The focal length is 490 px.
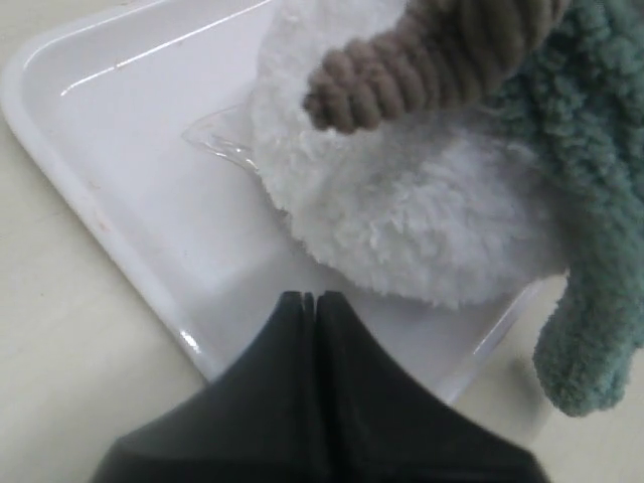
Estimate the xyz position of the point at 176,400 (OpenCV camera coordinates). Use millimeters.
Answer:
(-47, 59, 163)

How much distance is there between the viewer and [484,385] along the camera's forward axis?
198 mm

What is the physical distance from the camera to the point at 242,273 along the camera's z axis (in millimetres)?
184

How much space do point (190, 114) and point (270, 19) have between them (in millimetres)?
67

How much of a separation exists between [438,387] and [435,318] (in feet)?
0.087

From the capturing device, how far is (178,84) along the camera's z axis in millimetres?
203

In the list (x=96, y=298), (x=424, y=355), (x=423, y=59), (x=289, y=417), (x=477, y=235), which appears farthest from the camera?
(x=424, y=355)

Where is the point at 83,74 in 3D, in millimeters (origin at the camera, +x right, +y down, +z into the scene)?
(-91, -55, 193)

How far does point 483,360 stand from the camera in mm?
200

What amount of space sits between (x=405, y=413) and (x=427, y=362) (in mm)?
134

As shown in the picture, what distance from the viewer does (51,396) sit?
0.500ft

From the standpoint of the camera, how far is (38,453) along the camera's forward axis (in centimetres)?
14.6

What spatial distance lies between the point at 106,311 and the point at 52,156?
0.195ft

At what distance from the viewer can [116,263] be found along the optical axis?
0.567 feet

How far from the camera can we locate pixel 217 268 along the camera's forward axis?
18.2 cm

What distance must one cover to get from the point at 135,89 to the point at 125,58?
0.014m

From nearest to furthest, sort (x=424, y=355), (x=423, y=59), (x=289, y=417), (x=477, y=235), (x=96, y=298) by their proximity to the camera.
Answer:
(x=289, y=417)
(x=423, y=59)
(x=477, y=235)
(x=96, y=298)
(x=424, y=355)

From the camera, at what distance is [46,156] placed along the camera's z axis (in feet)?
0.582

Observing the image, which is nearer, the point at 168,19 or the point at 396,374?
the point at 396,374

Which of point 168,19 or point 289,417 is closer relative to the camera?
point 289,417

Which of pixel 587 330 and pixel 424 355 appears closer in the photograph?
pixel 587 330

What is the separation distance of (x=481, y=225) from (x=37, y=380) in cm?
13.9

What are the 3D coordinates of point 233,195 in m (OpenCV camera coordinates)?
(-0.034, -0.009, 0.193)
